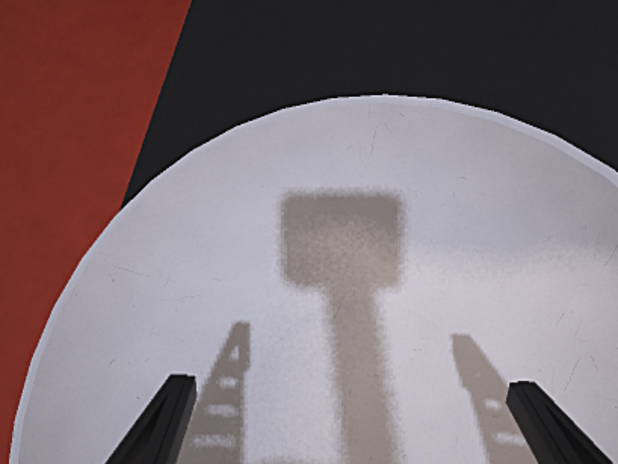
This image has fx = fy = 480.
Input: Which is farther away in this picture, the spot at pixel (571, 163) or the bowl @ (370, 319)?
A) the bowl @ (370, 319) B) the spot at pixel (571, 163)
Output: A
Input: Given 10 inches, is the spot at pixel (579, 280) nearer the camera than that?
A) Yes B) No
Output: A
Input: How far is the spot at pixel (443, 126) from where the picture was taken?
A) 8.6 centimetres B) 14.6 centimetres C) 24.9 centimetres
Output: B
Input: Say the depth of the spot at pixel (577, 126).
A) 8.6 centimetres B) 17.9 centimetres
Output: B
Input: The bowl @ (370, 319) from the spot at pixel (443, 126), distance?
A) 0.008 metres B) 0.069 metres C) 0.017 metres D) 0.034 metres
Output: B
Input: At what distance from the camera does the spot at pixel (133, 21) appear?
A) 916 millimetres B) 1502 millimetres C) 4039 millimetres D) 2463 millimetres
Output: B
